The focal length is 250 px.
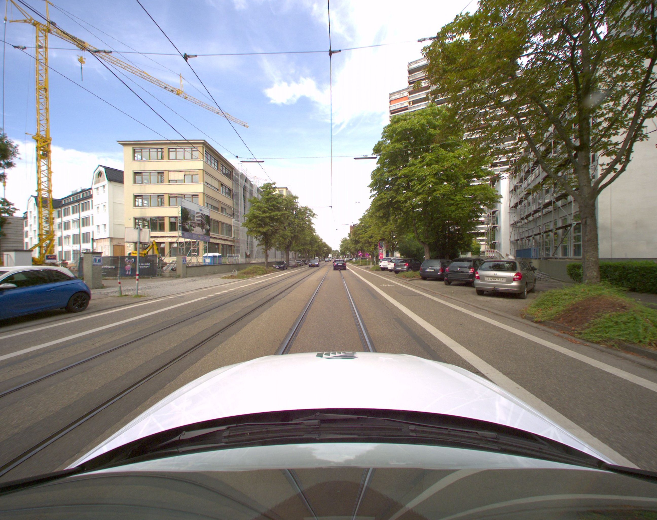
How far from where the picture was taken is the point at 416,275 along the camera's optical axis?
18557 mm

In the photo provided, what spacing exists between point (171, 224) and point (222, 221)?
1147cm

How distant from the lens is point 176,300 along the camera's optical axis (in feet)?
31.6

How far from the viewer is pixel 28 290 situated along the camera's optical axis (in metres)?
6.47

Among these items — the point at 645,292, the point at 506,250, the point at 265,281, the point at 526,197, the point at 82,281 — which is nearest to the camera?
the point at 82,281

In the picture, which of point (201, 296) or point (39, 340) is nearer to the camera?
point (39, 340)

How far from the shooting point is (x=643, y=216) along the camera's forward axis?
12423 millimetres

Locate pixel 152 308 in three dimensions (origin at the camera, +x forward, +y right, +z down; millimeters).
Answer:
(8182, -6006, 1626)

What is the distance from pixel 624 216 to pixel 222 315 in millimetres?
19451

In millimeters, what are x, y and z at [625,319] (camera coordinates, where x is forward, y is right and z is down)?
(4243, 5046, 1030)

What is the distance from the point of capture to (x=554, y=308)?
554 cm

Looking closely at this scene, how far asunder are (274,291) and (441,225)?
18923mm

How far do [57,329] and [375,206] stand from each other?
70.3ft

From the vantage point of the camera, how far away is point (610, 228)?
13.0 metres

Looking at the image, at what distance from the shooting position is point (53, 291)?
23.0ft

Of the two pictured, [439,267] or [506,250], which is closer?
[439,267]

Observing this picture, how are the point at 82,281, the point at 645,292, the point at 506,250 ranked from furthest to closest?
the point at 506,250, the point at 645,292, the point at 82,281

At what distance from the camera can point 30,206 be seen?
72547 millimetres

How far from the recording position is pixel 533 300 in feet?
22.4

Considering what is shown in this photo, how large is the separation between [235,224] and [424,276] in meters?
47.4

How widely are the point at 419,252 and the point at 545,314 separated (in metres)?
30.8

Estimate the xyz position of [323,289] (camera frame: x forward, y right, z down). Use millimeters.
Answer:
(12332, -466, 1510)
